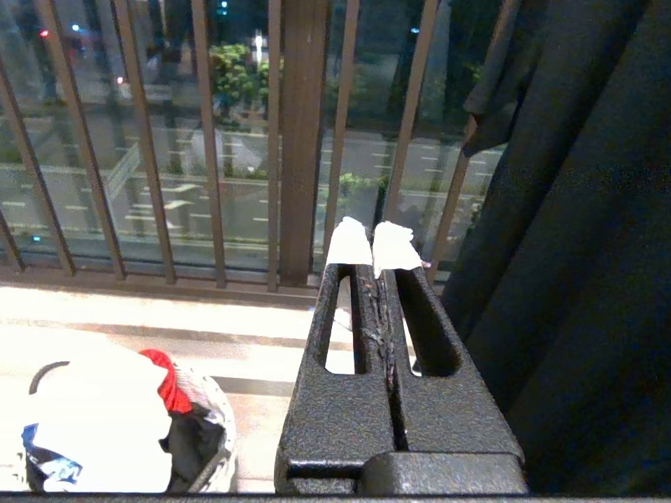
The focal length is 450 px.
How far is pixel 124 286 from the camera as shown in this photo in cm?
114.9

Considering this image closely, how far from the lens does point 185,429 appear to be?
0.793 meters

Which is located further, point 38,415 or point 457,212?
point 457,212

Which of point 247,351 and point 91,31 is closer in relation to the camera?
point 91,31

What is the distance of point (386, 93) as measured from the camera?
0.851m

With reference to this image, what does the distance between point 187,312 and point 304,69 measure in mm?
644

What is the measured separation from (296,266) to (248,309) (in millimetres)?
159

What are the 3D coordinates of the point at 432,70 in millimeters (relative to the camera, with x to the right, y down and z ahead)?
(171, -322, 814)

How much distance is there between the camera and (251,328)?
1099 millimetres

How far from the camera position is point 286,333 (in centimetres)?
109.7

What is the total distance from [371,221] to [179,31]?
0.536 meters

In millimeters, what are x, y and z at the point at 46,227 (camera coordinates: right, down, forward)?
(-717, -59, 1113)

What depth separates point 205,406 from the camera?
33.62 inches

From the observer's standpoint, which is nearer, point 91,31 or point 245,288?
point 91,31

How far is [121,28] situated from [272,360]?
78.4 cm

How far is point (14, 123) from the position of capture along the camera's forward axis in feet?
3.038

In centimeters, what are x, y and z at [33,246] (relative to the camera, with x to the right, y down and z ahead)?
(-77.3, -1.1, 114.9)

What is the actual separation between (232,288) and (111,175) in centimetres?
37.8

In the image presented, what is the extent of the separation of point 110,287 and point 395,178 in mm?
767

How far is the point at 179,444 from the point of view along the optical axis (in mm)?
780

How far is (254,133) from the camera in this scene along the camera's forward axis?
0.927 metres
